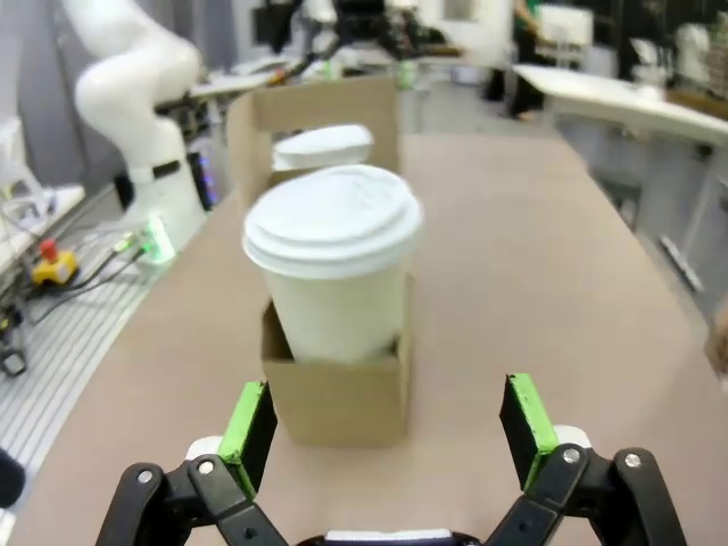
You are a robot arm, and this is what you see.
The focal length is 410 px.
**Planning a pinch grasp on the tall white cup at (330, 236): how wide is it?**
Somewhere near 83 mm.

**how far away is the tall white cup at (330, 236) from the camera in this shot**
The depth is 176 mm.

